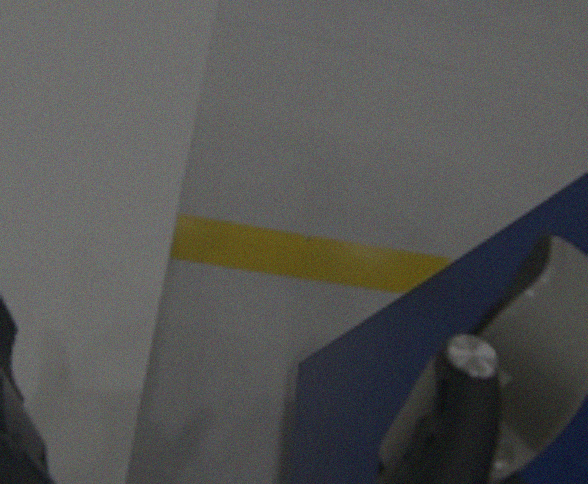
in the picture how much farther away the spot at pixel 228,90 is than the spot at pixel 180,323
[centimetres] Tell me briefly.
Looks like 22.6 cm.
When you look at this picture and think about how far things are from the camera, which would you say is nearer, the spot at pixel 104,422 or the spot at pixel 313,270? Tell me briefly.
Should be the spot at pixel 104,422.
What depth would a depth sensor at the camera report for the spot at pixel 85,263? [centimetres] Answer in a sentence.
I'd estimate 21.4 cm.
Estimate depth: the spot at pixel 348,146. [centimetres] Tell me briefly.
Looks like 111.0 cm.
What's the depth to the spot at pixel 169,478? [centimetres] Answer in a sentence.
It's about 75.1 cm away.
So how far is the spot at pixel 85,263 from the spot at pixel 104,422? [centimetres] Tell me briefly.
Somewhere around 7.3 cm.
